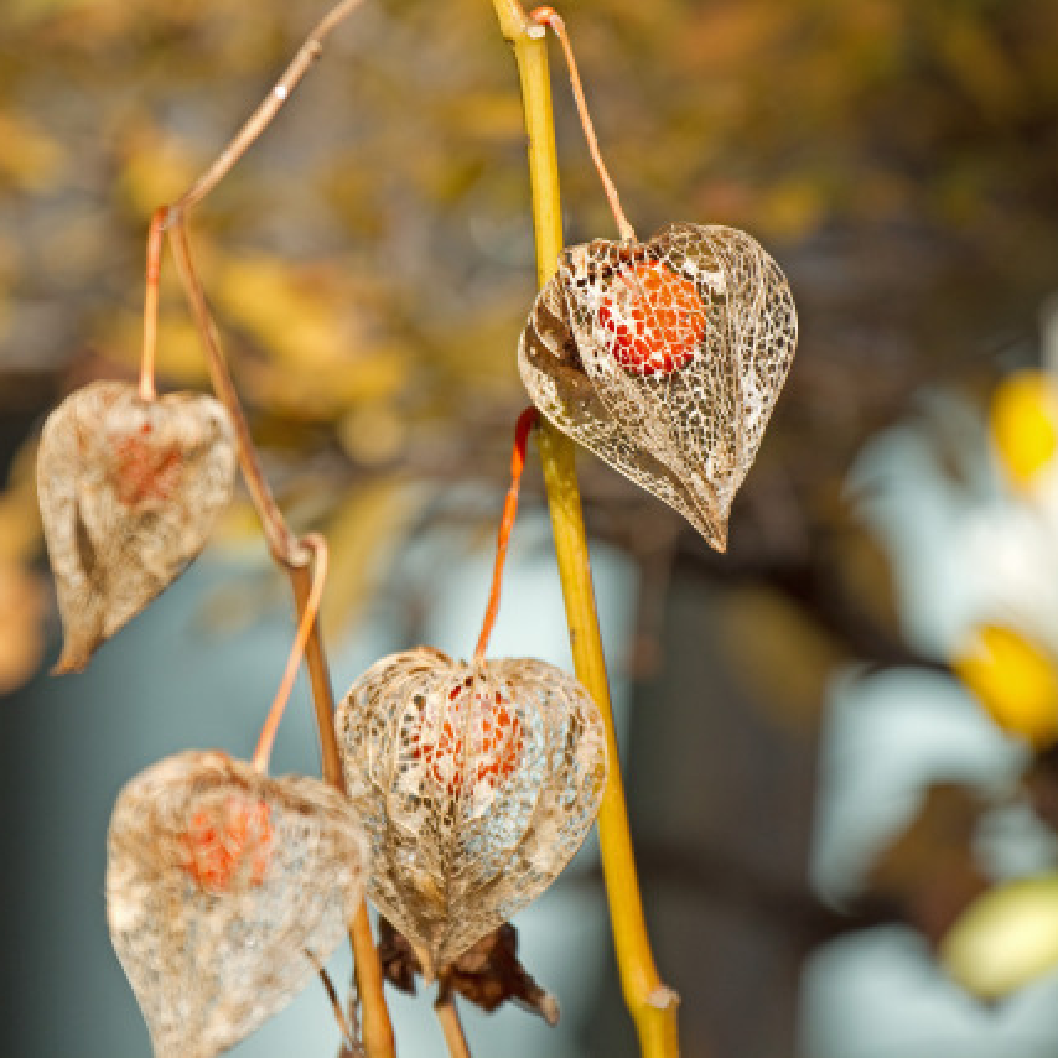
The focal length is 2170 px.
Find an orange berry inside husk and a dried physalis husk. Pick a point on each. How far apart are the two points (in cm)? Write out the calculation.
Orange berry inside husk: at (652, 318), depth ≈ 31.2 cm
Dried physalis husk: at (665, 360), depth ≈ 31.1 cm
Difference across the image ≈ 0.6 cm
Depth difference = 31.2 − 31.1 = 0.1 cm
Total distance = √(difference across the image² + depth difference²) = √(0.6² + 0.1²) = 0.6 cm
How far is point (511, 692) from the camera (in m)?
0.32
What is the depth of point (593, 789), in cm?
31.7
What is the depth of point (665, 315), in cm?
31.4
